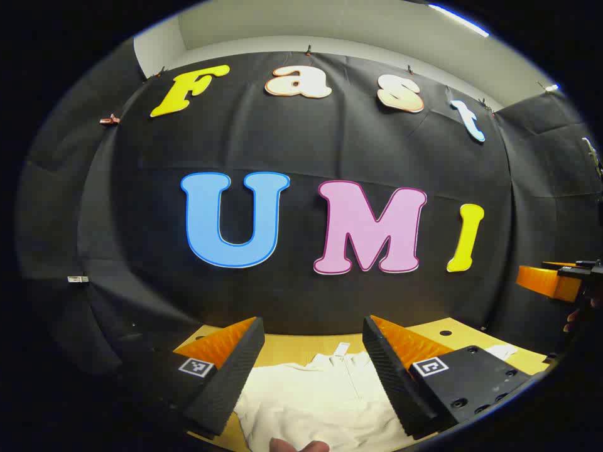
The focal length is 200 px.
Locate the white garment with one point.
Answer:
(320, 395)

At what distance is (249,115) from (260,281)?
2.024 feet

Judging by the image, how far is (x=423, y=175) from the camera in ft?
1.878

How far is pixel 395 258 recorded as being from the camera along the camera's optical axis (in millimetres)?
577

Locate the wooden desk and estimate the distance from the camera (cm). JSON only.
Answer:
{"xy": [458, 333], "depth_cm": 50.0}

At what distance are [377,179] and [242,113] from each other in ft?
1.662

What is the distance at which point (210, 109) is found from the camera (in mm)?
548

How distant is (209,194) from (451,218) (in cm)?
81.4

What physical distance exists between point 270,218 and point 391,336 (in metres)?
0.507

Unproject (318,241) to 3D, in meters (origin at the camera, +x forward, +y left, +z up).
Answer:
(0.580, -0.050, -0.051)

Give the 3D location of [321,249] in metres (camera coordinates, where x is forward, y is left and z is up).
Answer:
(0.582, -0.058, -0.078)

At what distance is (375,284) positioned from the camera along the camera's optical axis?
595 millimetres

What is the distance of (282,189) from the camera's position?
0.571 metres

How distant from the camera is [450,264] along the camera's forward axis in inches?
22.66

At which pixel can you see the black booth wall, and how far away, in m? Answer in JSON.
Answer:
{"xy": [301, 150], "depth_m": 0.570}

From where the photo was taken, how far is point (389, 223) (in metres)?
0.567

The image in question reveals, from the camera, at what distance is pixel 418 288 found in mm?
593
